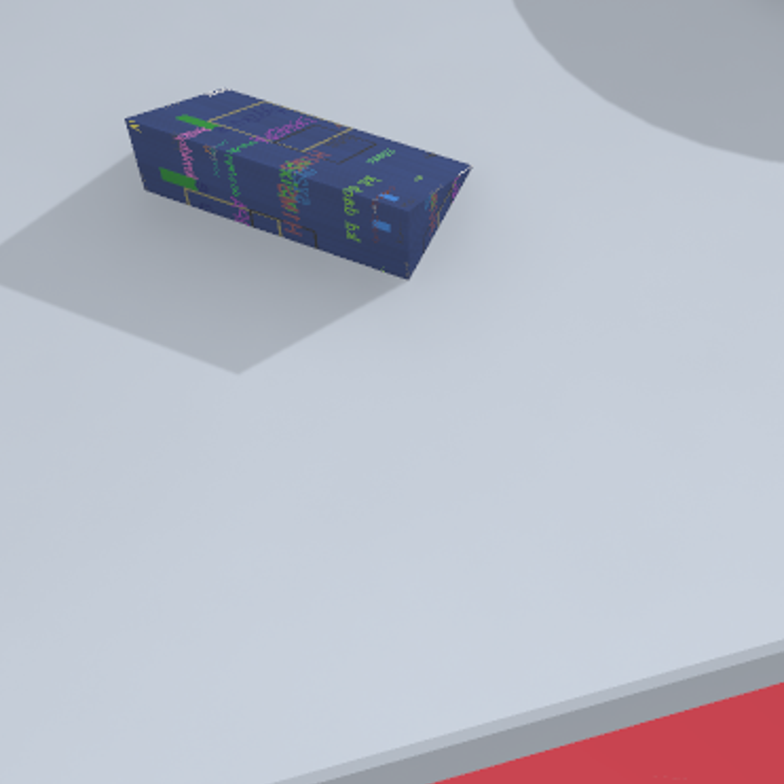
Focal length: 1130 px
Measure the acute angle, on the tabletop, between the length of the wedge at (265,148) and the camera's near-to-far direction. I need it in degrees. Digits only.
65
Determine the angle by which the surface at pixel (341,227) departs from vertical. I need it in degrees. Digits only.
0
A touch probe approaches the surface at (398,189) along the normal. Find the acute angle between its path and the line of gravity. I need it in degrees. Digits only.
30
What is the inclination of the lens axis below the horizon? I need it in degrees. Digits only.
57
